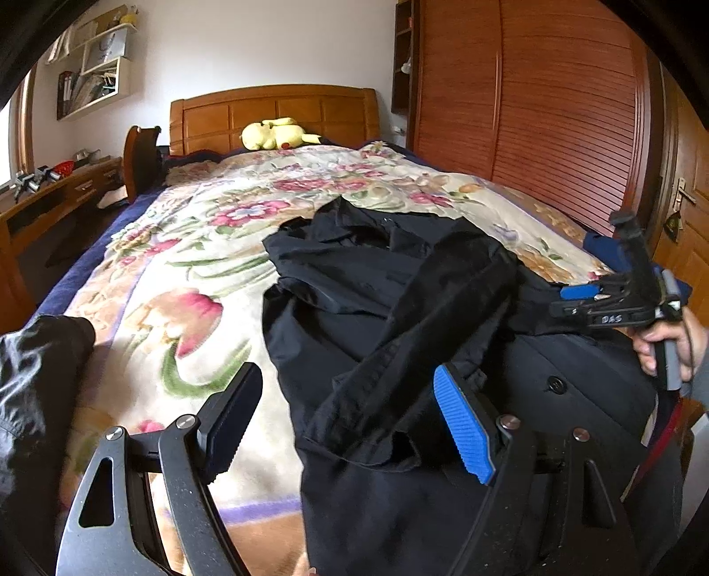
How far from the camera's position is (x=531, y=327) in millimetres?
283

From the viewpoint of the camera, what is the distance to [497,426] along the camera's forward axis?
69 millimetres

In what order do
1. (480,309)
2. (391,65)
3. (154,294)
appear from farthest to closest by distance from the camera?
(391,65), (154,294), (480,309)

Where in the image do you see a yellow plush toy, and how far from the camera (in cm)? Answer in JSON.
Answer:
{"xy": [275, 133], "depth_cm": 130.8}

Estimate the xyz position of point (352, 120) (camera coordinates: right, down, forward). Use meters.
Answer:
(0.041, -1.202, 1.582)

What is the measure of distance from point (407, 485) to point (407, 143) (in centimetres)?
180.2

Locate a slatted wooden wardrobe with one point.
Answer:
(554, 111)

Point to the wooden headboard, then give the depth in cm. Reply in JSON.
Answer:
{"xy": [275, 111], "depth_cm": 138.9}

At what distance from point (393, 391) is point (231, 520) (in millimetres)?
145

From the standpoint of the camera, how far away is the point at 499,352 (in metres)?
0.25

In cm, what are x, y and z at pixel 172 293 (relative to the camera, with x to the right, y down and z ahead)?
(-24.7, -0.7, 33.4)

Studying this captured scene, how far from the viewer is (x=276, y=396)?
21.5cm

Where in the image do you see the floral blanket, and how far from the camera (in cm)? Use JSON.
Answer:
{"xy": [177, 275], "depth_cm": 37.4}

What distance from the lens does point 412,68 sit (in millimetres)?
1210

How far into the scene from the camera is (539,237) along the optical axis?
0.56m

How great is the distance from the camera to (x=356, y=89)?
1501 millimetres

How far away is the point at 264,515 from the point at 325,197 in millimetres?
727

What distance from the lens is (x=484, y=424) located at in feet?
0.23

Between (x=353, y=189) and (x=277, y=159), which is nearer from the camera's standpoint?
(x=353, y=189)

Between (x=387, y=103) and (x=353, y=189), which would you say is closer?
(x=353, y=189)

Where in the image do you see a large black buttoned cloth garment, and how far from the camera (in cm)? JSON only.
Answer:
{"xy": [399, 310], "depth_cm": 27.9}

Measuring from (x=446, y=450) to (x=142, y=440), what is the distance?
0.565 ft
